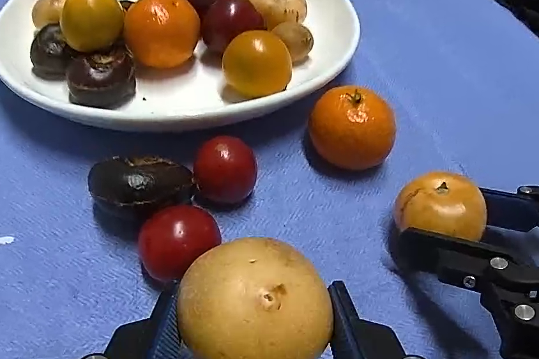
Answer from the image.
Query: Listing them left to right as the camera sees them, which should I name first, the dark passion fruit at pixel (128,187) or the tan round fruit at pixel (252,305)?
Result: The dark passion fruit
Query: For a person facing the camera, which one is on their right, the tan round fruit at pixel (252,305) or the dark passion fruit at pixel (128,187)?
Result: The dark passion fruit
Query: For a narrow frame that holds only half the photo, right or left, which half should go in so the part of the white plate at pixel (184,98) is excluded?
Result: Right
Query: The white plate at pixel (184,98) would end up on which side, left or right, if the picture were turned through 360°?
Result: Left
